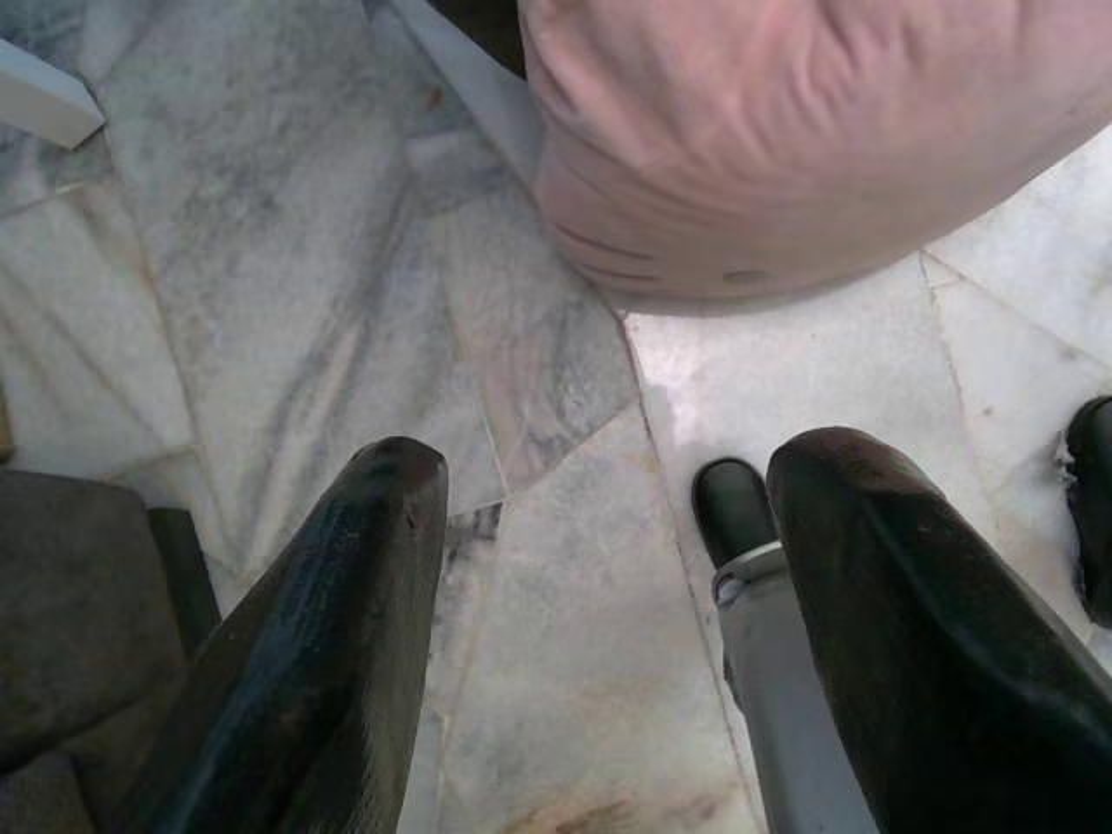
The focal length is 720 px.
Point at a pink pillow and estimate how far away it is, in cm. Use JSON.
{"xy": [800, 139], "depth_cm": 34.3}
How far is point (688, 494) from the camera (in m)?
0.63
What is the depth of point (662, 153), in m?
0.35
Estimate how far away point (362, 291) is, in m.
0.67
